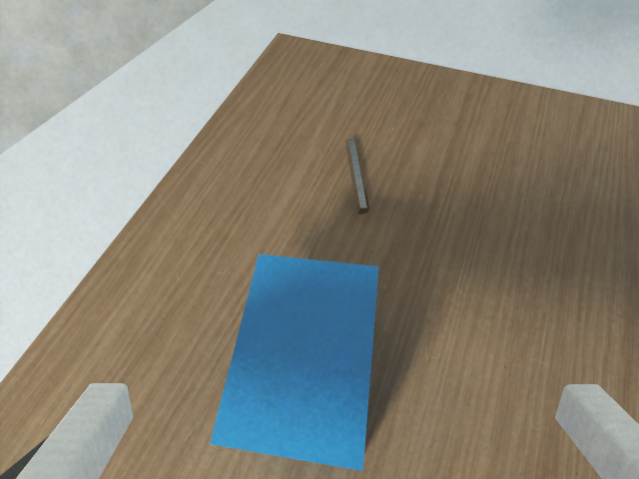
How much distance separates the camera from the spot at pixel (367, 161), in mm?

It's 212 mm away.

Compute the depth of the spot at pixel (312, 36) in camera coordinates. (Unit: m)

0.277 m, roughly.

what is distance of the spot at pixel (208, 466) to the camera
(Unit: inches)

Estimated at 5.6 in.

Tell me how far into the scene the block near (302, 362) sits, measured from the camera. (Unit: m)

0.110 m.

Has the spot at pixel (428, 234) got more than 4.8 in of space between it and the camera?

yes

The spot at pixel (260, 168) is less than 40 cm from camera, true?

yes

